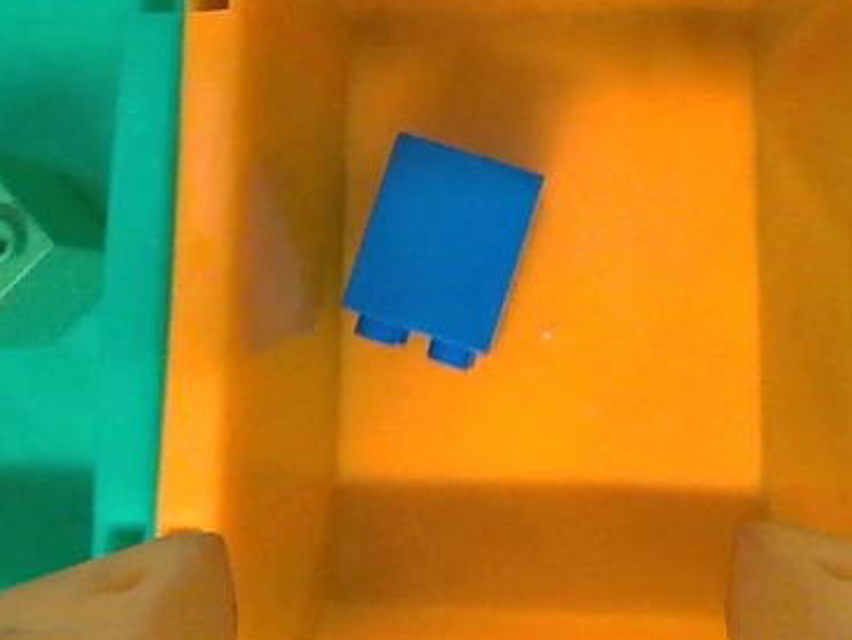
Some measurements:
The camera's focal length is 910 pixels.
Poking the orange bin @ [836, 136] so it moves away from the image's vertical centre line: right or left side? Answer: Left.
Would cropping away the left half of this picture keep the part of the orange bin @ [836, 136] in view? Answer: Yes.
